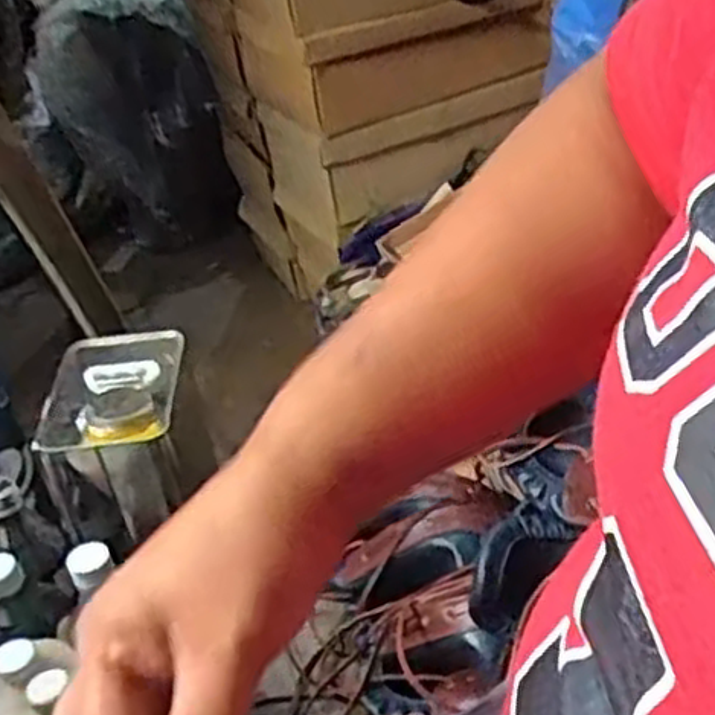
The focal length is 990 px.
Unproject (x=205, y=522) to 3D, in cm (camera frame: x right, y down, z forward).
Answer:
(-4.8, 5.3, 33.1)

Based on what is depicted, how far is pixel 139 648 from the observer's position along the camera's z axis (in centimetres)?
31.4

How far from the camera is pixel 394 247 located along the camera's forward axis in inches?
45.03

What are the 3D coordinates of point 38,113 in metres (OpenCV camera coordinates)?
(-0.440, -0.341, 1.486)

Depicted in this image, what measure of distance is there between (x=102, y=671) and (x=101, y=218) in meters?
1.303

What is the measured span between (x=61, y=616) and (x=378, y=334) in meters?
0.588

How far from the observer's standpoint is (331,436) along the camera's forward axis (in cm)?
33.7

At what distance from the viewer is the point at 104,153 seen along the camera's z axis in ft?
5.019

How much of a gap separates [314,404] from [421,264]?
61mm

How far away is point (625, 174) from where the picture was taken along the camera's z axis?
33.4 cm

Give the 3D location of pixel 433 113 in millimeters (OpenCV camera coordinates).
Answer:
(87, -274, 1123)

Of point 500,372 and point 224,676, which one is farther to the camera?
point 500,372

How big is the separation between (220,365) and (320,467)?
97.3 cm

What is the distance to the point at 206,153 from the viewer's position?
1.569 meters

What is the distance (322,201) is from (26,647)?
1.932 feet

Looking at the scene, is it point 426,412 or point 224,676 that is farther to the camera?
point 426,412

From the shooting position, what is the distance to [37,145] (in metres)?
1.497

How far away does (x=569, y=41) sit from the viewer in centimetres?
81.1

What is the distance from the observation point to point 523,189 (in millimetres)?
342

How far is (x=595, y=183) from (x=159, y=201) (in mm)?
1311
